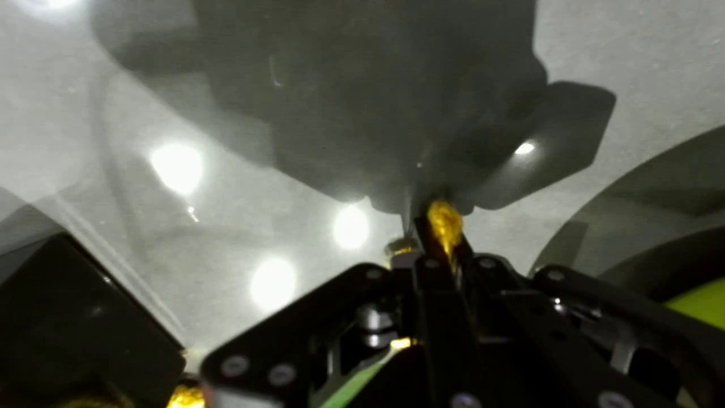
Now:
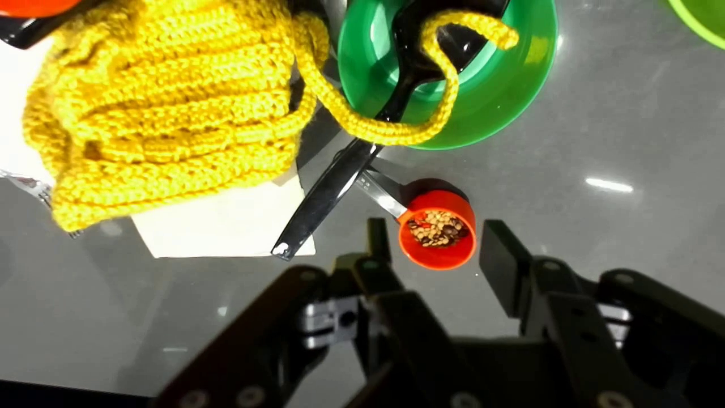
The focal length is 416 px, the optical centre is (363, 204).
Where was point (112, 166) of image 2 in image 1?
out of view
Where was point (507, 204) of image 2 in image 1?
out of view
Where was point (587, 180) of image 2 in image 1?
out of view
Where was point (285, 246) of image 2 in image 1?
out of view
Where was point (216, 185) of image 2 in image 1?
out of view
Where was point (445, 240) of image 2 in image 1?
out of view
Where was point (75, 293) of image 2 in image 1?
out of view
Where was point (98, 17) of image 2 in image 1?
out of view
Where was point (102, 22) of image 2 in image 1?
out of view
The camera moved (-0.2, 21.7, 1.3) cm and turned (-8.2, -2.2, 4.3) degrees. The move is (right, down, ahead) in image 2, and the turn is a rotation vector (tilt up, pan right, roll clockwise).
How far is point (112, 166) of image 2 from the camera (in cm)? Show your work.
In image 1: out of view, so can't triangulate
Estimated depth ≈ 24.5 cm
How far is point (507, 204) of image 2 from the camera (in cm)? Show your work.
In image 1: out of view, so can't triangulate
Estimated depth ≈ 36.5 cm
